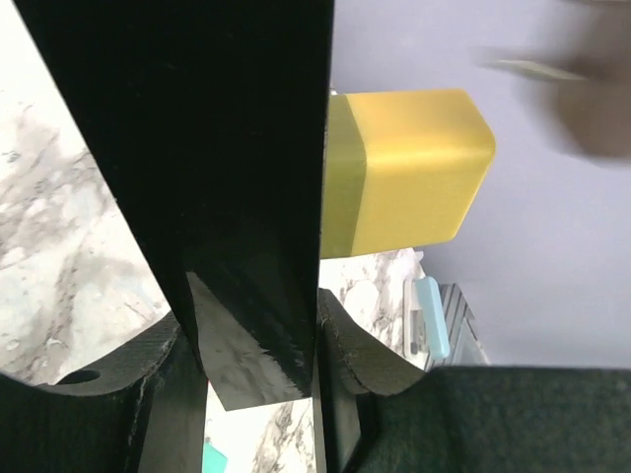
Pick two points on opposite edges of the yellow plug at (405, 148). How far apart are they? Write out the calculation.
Physical size ≈ 4.1 cm
Opposite edges: (403, 91), (410, 247)
Apparent size = √((410 − 403)² + (247 − 91)²) = 156 px
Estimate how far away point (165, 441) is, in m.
0.076
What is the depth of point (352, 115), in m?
0.102
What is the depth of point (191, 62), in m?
0.047
